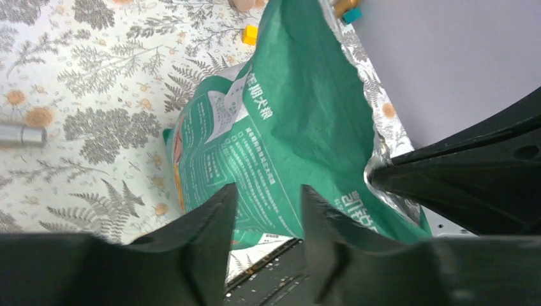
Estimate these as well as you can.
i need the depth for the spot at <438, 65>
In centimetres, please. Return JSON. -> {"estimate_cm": 62.2}
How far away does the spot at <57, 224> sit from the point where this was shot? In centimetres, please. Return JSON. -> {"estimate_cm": 36.9}
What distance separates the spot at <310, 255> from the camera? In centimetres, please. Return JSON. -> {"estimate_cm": 11.9}
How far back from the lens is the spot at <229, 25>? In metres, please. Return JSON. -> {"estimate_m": 0.549}
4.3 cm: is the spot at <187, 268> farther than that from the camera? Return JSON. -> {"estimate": true}
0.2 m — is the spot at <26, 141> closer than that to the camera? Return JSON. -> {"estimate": false}
